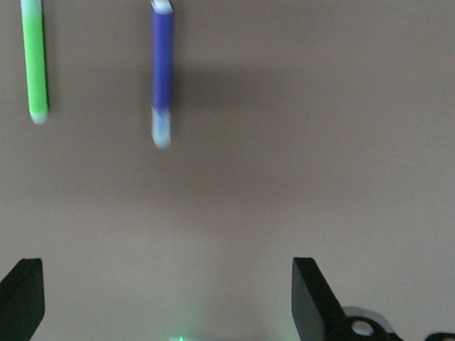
Does the purple pen at x=161, y=8 appear on the right-hand side relative to the gripper?
(A) No
(B) Yes
Answer:
A
Along the gripper's pointing direction, would the purple pen at x=161, y=8 lie beyond a 100 mm advance?
(A) No
(B) Yes
Answer:
B
Would you say the end effector should go up or down, in its camera view, to point directly at the purple pen at x=161, y=8?
(A) down
(B) up
Answer:
B
